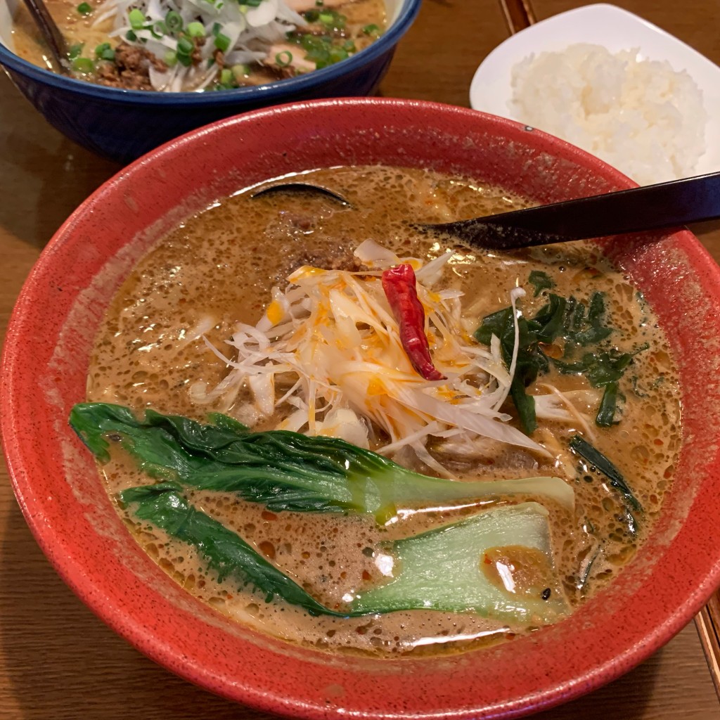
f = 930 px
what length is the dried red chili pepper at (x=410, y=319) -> 0.035m
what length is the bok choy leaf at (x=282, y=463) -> 0.144m
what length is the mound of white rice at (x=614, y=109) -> 0.089m
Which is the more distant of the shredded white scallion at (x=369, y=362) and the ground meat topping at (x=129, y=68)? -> the ground meat topping
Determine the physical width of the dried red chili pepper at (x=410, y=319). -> 0.008m
